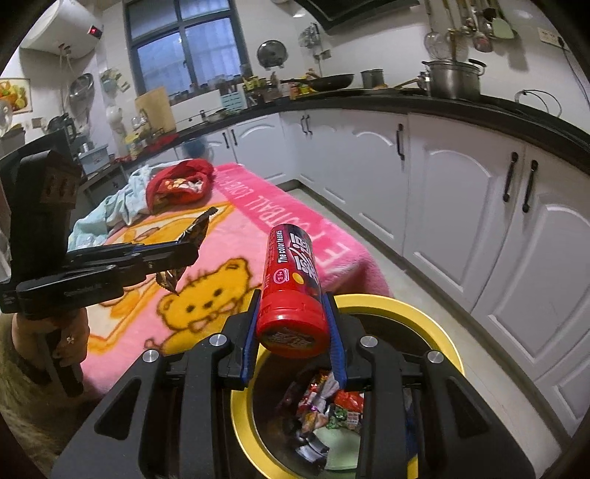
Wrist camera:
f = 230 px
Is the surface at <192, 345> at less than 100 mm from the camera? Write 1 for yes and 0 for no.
0
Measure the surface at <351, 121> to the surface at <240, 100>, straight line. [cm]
146.7 cm
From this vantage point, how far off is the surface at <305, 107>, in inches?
45.0 in
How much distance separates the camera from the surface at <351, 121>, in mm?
837 mm
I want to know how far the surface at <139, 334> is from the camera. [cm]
24.9 cm
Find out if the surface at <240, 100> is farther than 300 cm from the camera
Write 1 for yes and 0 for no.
0
